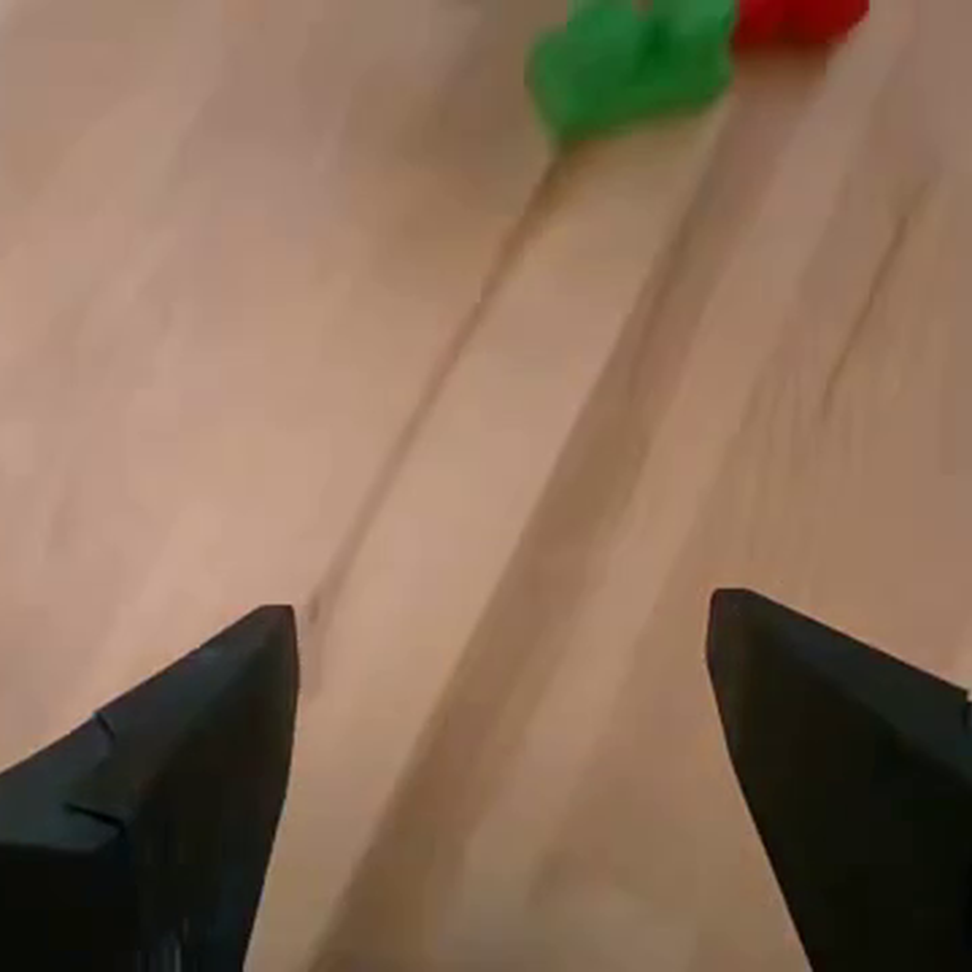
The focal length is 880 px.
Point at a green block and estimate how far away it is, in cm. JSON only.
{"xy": [630, 66], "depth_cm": 28.2}
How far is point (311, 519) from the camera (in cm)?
26.7
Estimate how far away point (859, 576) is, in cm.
28.5
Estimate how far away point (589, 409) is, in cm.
28.6
